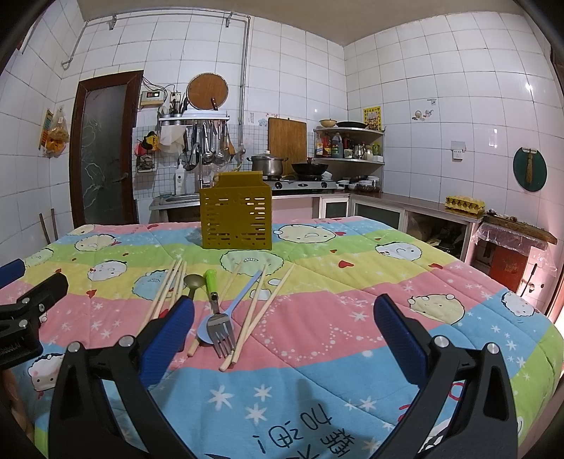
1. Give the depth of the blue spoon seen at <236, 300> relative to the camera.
26.2 cm
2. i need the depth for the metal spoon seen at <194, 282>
30.2 cm
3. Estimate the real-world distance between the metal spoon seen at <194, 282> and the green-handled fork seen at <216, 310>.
8.7 cm
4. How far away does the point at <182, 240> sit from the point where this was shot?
48.3 cm
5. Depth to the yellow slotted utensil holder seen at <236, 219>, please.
44.1 cm
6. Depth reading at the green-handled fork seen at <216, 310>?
23.7 cm
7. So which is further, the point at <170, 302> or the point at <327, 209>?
the point at <327, 209>
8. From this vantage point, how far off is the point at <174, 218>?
126.1 cm
